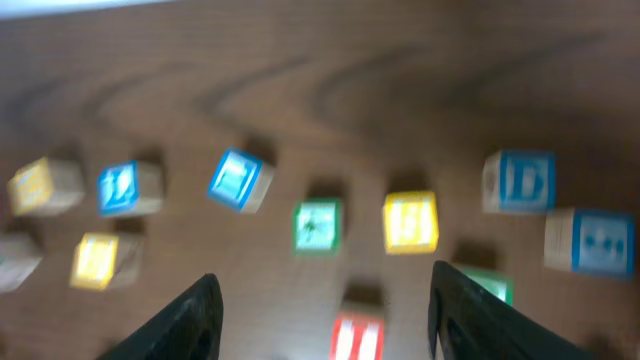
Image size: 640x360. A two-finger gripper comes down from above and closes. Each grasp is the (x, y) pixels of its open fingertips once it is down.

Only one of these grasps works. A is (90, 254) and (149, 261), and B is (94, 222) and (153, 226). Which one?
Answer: A

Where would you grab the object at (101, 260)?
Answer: [[84, 285], [161, 237]]

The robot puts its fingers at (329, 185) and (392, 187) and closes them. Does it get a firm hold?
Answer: No

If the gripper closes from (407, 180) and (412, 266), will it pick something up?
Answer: Yes

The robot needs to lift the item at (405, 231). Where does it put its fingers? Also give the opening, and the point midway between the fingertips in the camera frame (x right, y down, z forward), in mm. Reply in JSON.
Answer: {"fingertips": [[368, 223], [447, 221]], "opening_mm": 52, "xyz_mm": [62, 30, 220]}

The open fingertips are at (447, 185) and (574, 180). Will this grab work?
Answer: Yes

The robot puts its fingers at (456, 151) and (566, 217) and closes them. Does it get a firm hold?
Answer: No

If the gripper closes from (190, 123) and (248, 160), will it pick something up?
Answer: No

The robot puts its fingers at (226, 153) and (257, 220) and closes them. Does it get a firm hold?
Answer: Yes

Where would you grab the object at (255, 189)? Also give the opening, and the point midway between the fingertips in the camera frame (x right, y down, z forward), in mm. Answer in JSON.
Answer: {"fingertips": [[231, 131], [252, 241]], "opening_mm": 86, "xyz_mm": [-57, 5, 244]}

